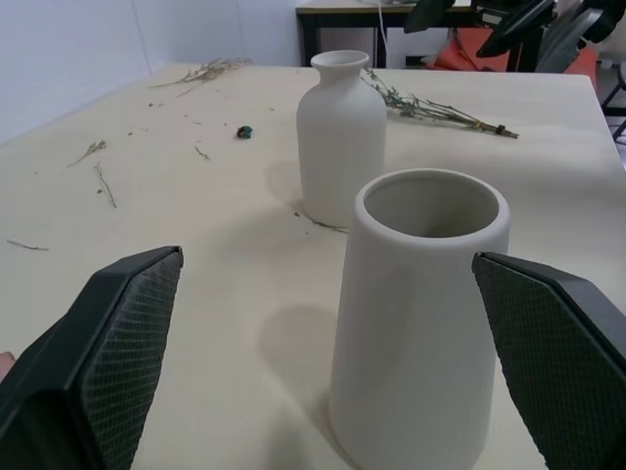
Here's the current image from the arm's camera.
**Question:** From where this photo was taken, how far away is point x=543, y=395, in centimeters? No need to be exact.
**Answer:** 8 centimeters

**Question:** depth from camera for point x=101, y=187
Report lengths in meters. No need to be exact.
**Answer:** 0.45 meters

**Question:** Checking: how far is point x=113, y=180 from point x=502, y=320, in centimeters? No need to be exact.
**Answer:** 45 centimeters

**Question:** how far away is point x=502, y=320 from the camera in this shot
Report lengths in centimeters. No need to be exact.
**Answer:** 9 centimeters

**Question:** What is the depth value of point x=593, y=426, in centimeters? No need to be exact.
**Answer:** 6 centimeters

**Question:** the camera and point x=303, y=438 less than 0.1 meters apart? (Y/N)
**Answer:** N

